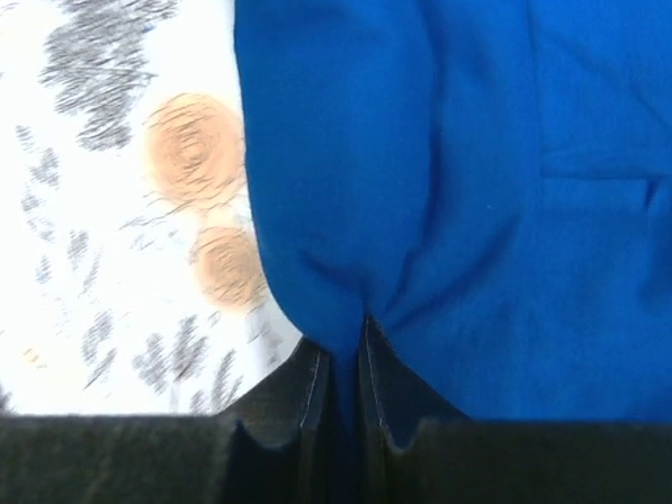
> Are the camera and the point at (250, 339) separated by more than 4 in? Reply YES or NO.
YES.
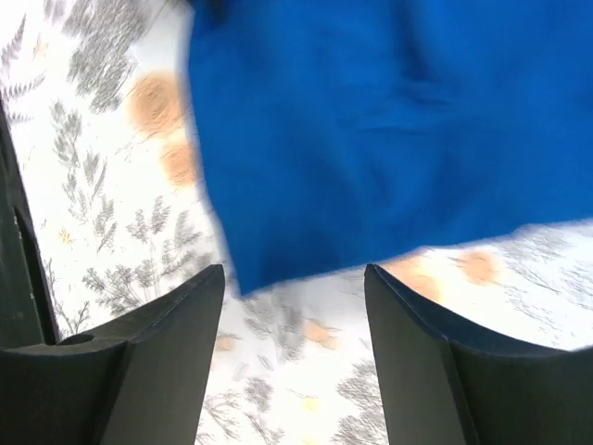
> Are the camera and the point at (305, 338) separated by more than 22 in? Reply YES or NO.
NO.
